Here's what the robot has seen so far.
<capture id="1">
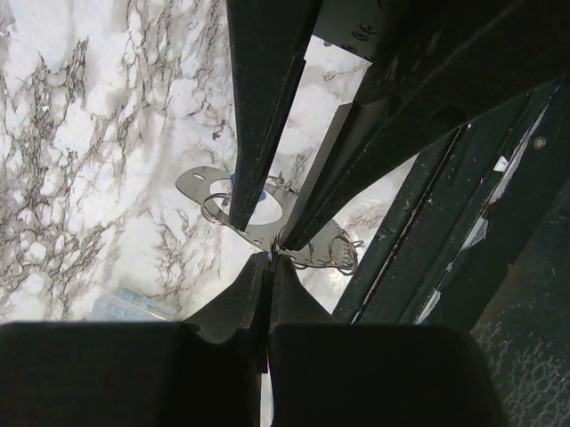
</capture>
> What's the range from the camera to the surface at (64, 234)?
41.8 centimetres
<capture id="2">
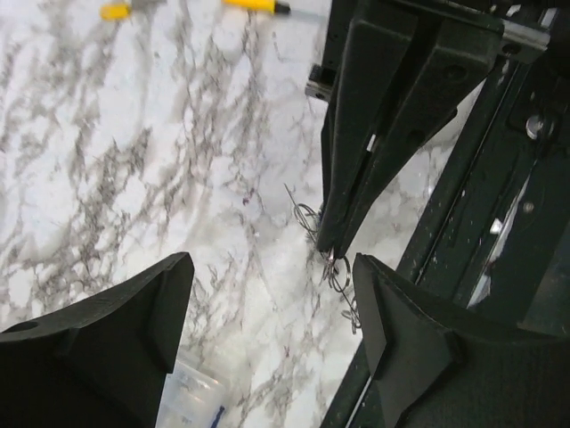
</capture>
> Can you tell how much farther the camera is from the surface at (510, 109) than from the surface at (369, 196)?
25.0 centimetres
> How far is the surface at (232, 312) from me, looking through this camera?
45.1 centimetres
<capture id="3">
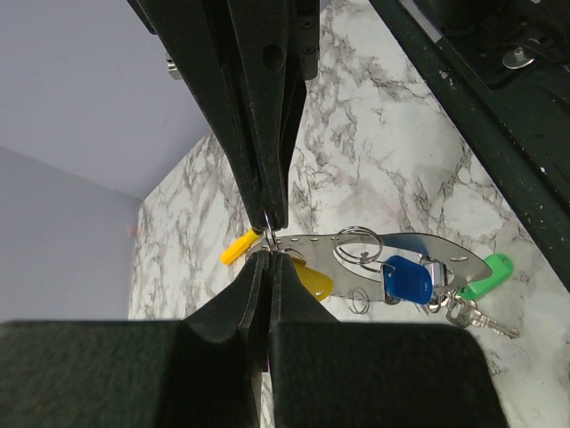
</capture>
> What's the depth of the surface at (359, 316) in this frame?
35.2 centimetres
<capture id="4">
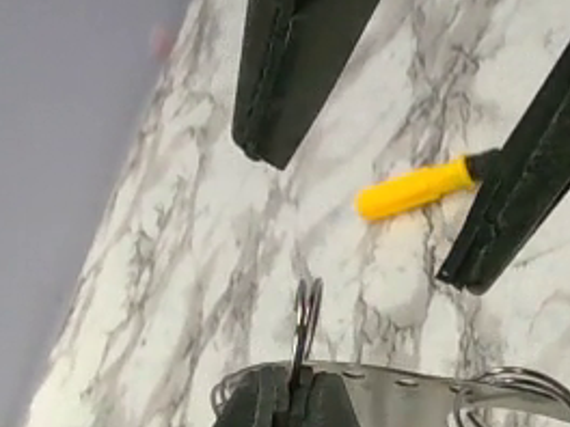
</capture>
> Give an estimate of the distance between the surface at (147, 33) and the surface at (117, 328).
34.7 centimetres
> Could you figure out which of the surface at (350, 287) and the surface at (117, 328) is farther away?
The surface at (117, 328)
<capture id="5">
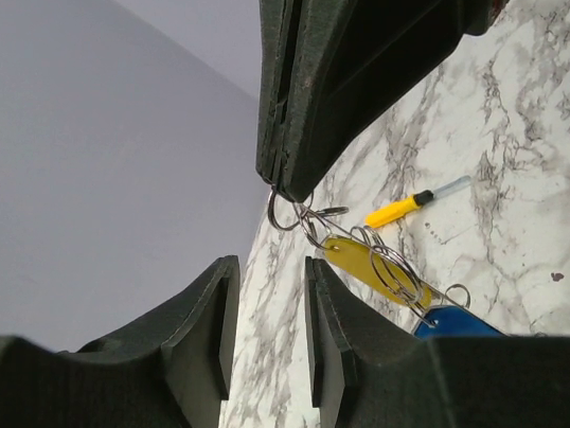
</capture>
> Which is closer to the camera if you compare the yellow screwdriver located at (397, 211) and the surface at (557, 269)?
The surface at (557, 269)
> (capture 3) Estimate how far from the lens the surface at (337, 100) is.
49.1 centimetres
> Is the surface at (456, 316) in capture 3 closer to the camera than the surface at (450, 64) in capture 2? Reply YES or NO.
NO
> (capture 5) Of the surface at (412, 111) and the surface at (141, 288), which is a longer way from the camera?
The surface at (141, 288)
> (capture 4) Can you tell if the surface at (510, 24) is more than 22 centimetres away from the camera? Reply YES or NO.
YES
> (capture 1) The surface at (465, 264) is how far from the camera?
39.5 centimetres
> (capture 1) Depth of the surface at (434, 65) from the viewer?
7.3 centimetres
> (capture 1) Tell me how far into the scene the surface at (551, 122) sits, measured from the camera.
35.9 centimetres
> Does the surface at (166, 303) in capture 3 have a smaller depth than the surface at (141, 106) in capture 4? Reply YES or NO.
YES
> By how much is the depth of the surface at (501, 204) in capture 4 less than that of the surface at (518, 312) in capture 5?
21.4 centimetres
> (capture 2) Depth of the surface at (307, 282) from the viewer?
44.2 centimetres
